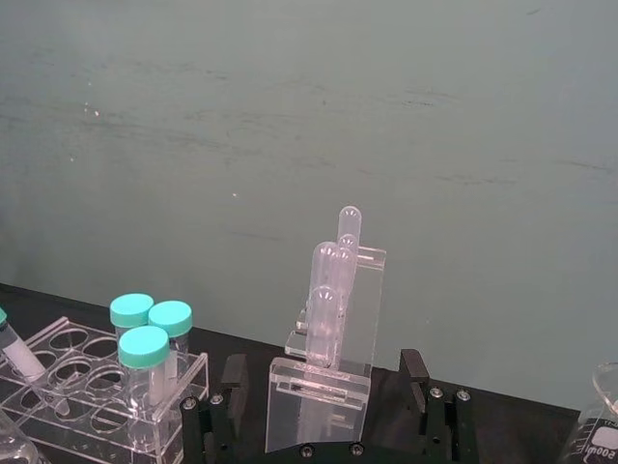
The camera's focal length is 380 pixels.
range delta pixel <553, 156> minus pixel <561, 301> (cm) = -10.0
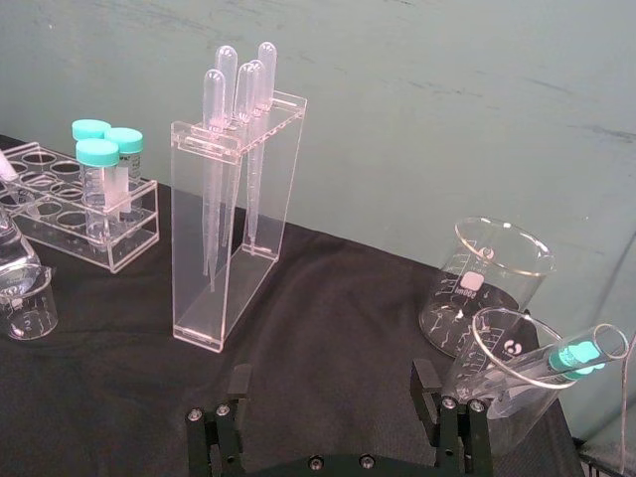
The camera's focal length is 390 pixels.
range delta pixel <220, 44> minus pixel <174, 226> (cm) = 51.5
